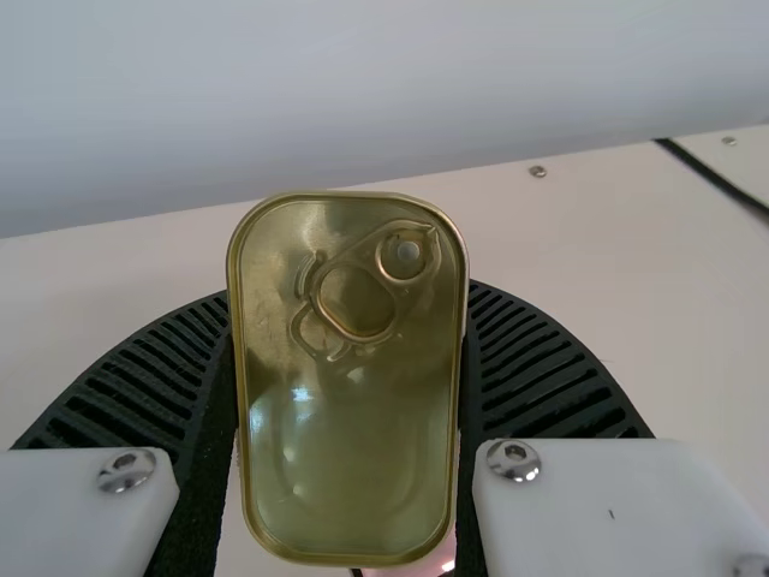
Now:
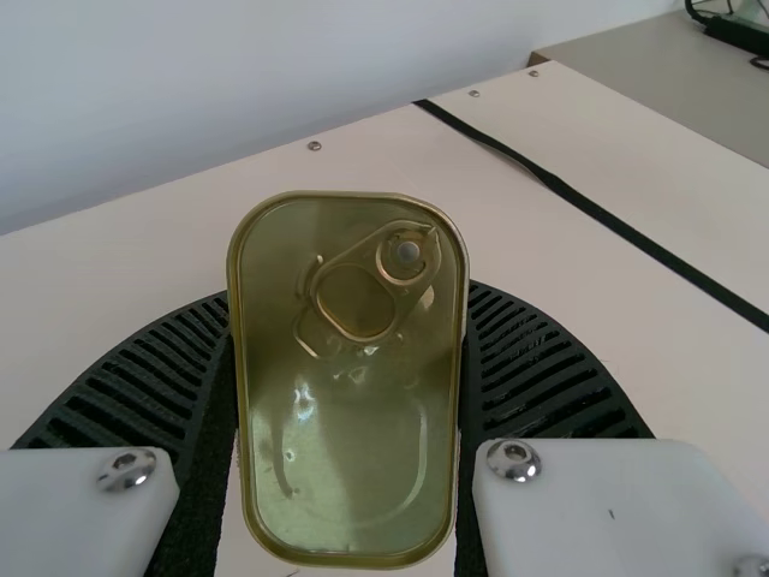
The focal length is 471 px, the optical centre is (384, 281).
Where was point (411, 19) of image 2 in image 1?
[676, 37]
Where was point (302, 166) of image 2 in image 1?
[521, 194]
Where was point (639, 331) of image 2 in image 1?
out of view
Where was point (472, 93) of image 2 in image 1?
[727, 140]
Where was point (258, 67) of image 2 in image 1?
[492, 67]
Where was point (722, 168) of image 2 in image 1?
out of view
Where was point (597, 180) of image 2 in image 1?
out of view
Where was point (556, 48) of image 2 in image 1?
out of view
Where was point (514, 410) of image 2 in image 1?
on the gripper
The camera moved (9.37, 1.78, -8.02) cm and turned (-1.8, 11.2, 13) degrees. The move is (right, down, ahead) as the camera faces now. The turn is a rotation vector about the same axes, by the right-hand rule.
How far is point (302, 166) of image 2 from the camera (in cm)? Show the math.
In image 1: (521, 194)
Lens distortion: small
With the camera's turn undone = (521, 194) rotated by (1.8, -11.2, -13) degrees = (403, 164)
Parallax in x = 403 - 302 = 101 px
Pixels from centre = 403 - 384 = 19 px
Depth = (focal length * move right - pixels from centre * move ahead) / parallax = (471 * 9.37 - 19 * (-8.02)) / 101 = (4413.27 - (-152.38)) / 101 = 4565.65 / 101 = 45.2 cm
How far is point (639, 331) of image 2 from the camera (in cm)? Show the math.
In image 1: out of view, so can't triangulate
Depth by eye ≈ 36.7 cm
